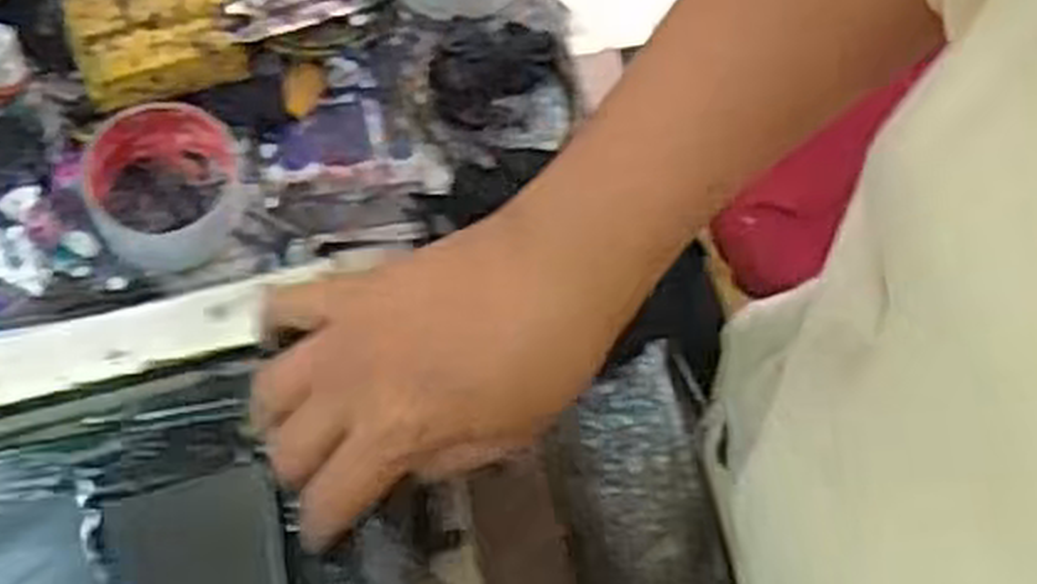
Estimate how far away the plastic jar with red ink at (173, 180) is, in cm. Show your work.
Edge pixels: (162, 103), (162, 278)
Physical size ~ 9.8 cm
Size in the image = 278 - 103 = 175 px
Focal length ~ 1190 px
Depth = focal length * physical size / size in the image = 1190 * 9.8 / 175 = 66.6 cm
